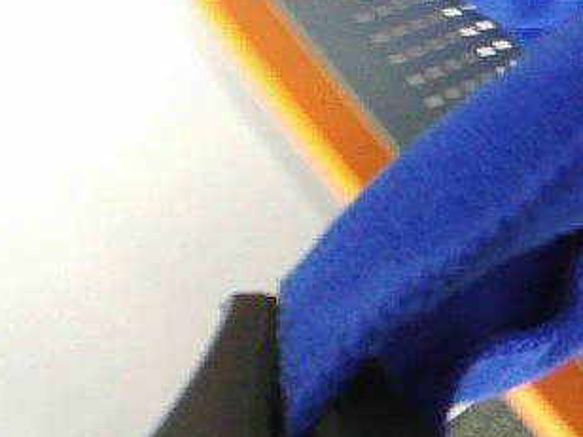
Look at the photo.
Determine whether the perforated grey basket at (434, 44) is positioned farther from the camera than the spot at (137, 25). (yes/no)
no

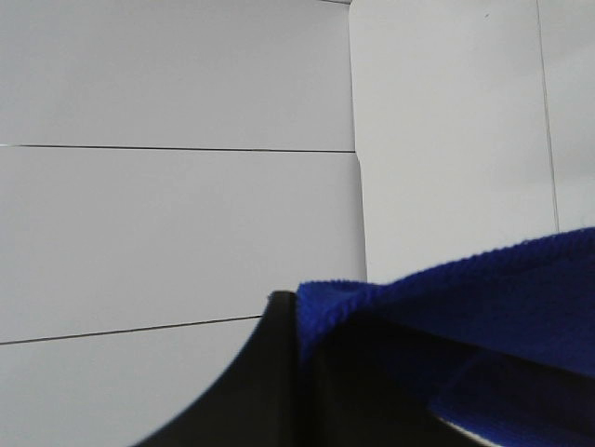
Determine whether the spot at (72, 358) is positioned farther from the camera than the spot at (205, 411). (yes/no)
yes

